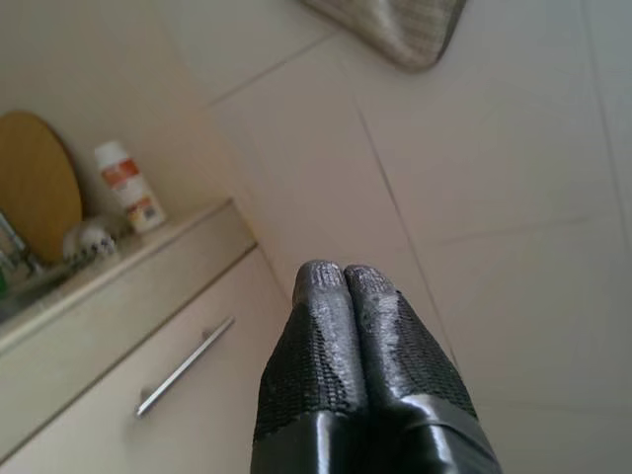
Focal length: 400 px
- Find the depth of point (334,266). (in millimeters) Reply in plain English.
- The distance between the camera and point (334,266) comes out to 88 millimetres.
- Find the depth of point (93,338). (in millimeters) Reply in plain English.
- The distance between the camera and point (93,338) comes out to 369 millimetres.
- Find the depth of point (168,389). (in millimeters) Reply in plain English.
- The distance between the camera and point (168,389) comes out to 406 millimetres.
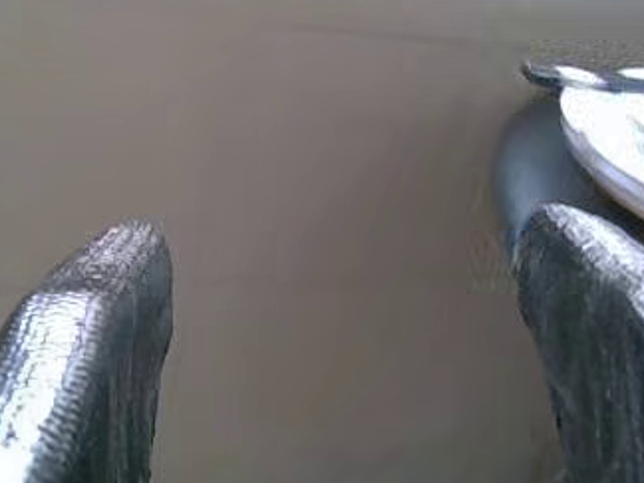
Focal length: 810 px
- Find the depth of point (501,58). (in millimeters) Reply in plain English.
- The distance between the camera and point (501,58) comes out to 611 millimetres.
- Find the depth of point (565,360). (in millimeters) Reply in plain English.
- The distance between the camera and point (565,360) comes out to 91 millimetres.
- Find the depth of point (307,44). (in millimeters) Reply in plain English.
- The distance between the camera and point (307,44) comes out to 544 millimetres.
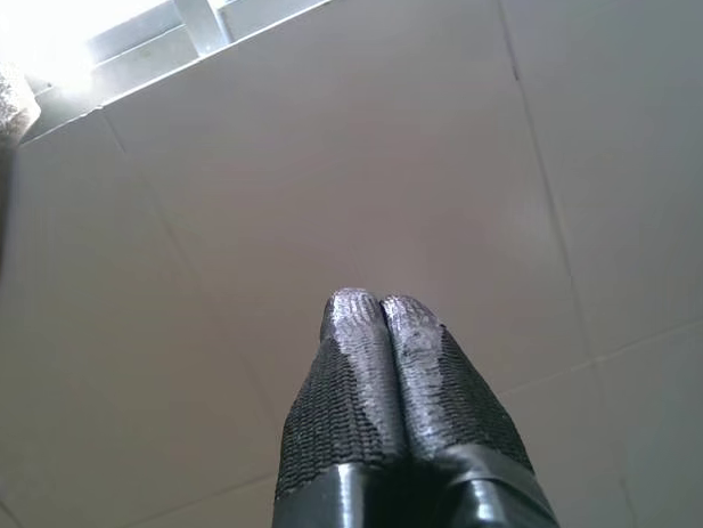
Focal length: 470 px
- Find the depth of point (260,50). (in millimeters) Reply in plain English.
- The distance between the camera and point (260,50) comes out to 195 millimetres.
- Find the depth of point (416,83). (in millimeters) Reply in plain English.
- The distance between the camera and point (416,83) comes out to 202 millimetres.
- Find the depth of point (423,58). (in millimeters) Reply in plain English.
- The distance between the camera and point (423,58) comes out to 198 millimetres.
